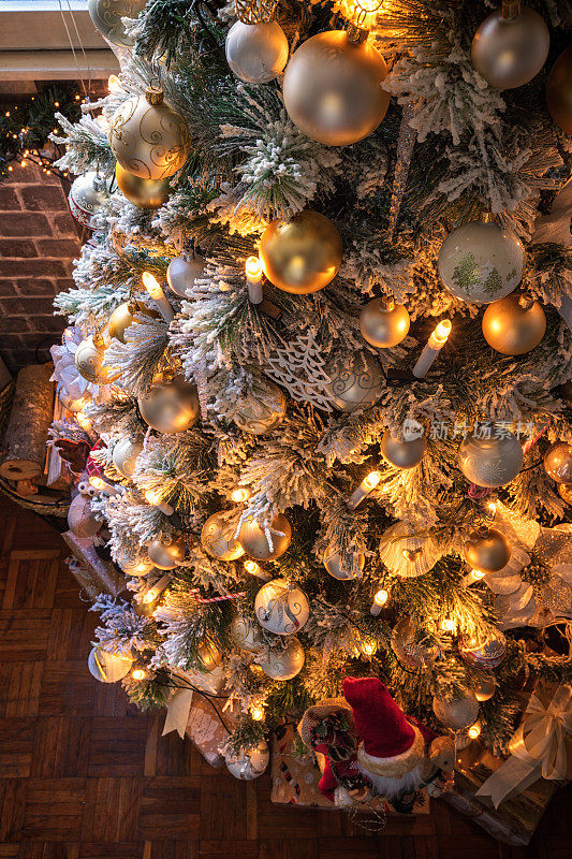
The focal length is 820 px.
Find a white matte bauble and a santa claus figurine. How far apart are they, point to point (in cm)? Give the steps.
White matte bauble: at (481, 262), depth: about 73.7 cm
Santa claus figurine: at (376, 748), depth: about 131.7 cm
Gap across the image: about 66.4 cm
Depth gap = 131.7 - 73.7 = 58.0 cm
Total distance = sqrt(gap across the image^2 + depth gap^2) = sqrt(66.4^2 + 58.0^2) = 88.2 cm
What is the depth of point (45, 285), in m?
1.82
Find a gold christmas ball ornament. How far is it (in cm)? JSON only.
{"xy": [336, 88], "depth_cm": 67.1}
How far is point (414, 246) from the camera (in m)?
0.83
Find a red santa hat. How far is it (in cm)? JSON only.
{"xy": [382, 729], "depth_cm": 129.8}
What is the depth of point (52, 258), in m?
1.75
